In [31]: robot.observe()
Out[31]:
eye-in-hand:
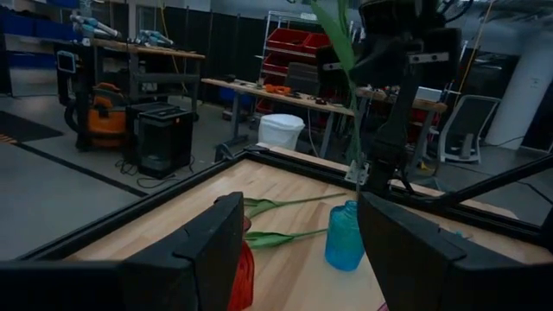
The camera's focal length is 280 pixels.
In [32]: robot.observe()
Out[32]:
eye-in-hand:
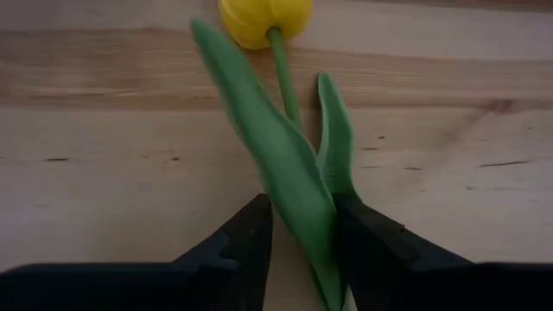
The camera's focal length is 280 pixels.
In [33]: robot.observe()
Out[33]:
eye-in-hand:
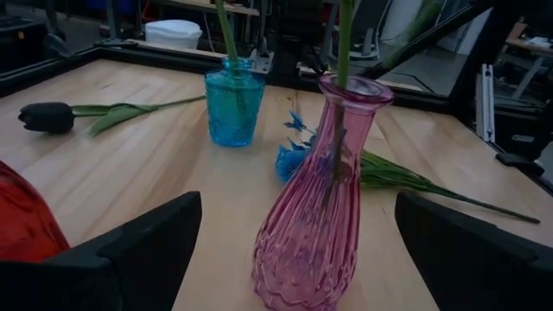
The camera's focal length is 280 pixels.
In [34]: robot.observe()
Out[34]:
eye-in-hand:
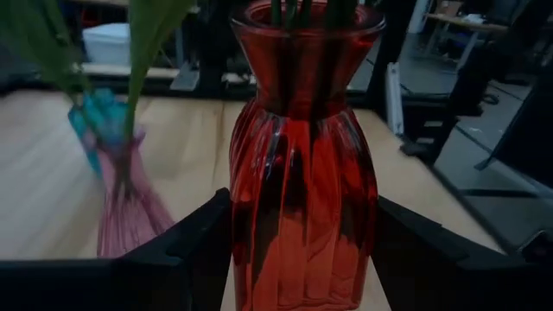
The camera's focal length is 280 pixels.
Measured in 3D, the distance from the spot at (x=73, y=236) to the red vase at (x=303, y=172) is 0.3 m.
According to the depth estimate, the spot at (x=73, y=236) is 0.3 m from the camera.
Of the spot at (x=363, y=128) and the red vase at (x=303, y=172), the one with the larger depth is the spot at (x=363, y=128).
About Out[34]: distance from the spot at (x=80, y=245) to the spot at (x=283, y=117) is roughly 0.3 m
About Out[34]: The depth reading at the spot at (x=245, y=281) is 0.1 m.
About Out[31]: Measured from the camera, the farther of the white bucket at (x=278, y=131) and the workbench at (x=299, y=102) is the workbench.
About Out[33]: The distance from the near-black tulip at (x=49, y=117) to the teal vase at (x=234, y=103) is 0.2 m.
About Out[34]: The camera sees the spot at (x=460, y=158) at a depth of 2.3 m.
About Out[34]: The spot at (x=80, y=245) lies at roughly 0.3 m from the camera.
